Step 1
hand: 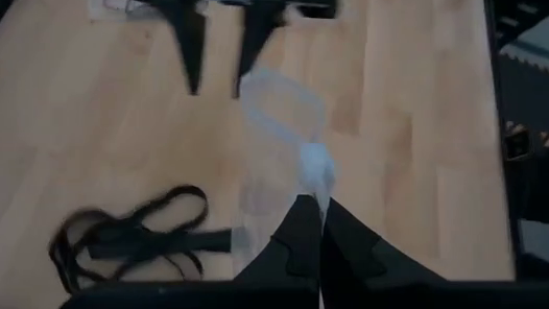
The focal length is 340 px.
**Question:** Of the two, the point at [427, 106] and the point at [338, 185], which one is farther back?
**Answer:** The point at [427, 106], I'd say.

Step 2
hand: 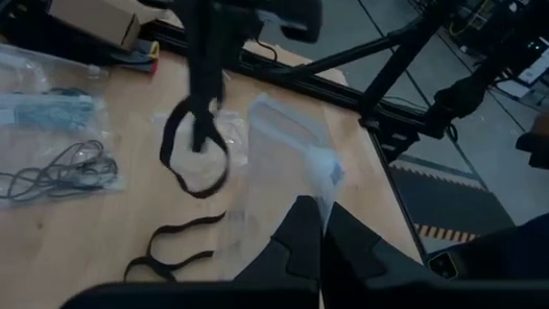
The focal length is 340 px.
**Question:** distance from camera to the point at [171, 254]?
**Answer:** 15.8 inches.

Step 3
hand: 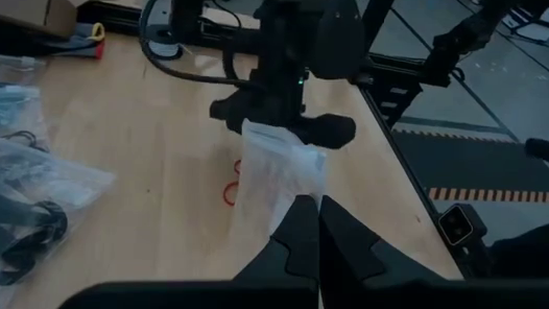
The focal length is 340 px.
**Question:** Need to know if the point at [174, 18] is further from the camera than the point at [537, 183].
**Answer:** No

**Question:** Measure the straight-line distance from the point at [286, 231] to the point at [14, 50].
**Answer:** Approximately 23.2 inches.

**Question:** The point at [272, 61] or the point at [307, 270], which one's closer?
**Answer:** The point at [307, 270] is the nearer one.

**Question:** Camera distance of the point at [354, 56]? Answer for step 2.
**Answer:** It's 28.5 inches away.

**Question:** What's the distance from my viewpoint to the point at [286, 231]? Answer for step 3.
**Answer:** It's roughly 3.1 inches from the lens.

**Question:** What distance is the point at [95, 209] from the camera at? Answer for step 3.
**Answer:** Its depth is about 14.4 inches.

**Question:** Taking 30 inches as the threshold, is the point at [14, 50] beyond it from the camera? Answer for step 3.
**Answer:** No

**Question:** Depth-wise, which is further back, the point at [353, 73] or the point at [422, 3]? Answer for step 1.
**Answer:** The point at [422, 3] is further away.

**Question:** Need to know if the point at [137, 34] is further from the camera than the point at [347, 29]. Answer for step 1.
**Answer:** No

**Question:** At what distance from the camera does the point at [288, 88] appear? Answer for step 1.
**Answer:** 18.6 inches or so.

